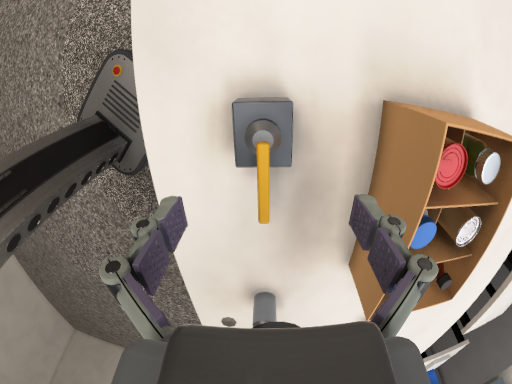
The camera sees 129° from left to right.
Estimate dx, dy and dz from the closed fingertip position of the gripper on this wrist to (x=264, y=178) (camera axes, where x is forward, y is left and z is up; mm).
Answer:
(77, 0, 24)

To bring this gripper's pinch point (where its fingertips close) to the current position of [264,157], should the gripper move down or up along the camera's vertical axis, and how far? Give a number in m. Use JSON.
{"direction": "up", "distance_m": 0.043}

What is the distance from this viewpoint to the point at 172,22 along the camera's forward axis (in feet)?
0.660

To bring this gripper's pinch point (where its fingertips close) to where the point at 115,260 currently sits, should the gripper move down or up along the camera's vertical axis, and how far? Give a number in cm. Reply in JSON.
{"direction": "down", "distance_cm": 1.8}

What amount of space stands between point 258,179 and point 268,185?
1.2cm

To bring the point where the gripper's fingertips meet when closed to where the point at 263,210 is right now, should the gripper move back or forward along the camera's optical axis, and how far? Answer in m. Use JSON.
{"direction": "forward", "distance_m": 0.095}

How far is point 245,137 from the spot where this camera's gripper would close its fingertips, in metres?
0.099

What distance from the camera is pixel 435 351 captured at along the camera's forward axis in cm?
190.1

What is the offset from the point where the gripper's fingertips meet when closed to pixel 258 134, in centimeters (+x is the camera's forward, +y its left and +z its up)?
(6.6, 0.5, 6.4)

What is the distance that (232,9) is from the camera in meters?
0.195

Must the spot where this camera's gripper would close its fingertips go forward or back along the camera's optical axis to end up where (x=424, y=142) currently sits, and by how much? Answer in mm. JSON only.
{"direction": "forward", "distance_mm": 27}

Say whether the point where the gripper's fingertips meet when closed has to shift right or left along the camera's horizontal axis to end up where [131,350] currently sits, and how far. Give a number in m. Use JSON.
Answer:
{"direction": "left", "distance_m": 0.037}

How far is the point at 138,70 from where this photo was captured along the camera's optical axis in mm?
229

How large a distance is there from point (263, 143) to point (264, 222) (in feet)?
0.283

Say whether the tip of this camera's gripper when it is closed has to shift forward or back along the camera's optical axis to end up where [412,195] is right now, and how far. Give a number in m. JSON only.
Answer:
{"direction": "forward", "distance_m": 0.051}

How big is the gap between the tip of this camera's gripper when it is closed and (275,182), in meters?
0.162

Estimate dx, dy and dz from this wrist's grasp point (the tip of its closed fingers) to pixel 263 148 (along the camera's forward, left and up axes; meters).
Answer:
(0.063, 0.001, 0.050)

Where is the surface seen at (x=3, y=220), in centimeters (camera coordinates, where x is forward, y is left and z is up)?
(27.9, 56.5, -6.4)

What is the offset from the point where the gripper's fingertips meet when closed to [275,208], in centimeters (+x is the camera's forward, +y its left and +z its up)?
(17.9, -2.0, -1.2)
